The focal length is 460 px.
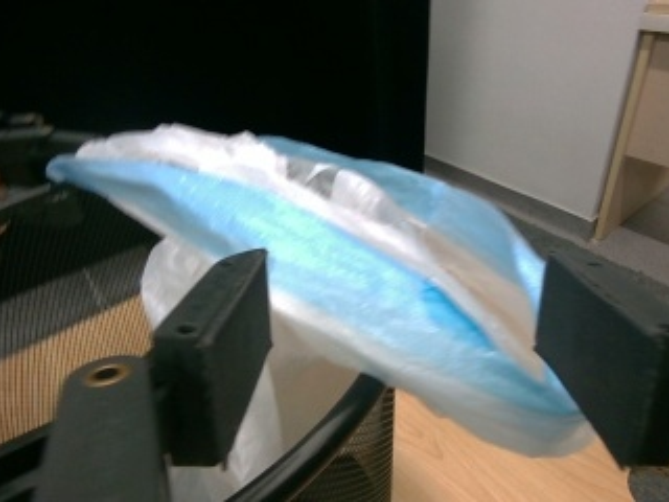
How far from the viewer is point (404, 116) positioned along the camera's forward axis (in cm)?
156.9

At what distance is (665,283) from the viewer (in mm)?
1284

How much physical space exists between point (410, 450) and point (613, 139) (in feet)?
4.253

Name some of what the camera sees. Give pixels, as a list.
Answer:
- bag (343, 272)

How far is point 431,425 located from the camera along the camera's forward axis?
404 mm

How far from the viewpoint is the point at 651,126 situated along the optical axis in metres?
1.218

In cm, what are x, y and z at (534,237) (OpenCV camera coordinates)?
(70.0, -4.8, 154.4)

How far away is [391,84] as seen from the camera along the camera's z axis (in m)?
1.499

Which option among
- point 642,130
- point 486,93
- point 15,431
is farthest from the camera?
point 486,93

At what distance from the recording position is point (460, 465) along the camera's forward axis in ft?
1.220

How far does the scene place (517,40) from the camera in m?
1.405

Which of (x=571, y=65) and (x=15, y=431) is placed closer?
(x=15, y=431)

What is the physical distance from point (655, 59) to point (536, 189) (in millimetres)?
560

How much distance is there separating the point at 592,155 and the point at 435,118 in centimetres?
67.8

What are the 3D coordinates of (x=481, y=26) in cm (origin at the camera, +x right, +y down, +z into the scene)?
(49.7, -75.7, 149.1)

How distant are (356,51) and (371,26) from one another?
0.383ft

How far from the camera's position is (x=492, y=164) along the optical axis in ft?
5.666
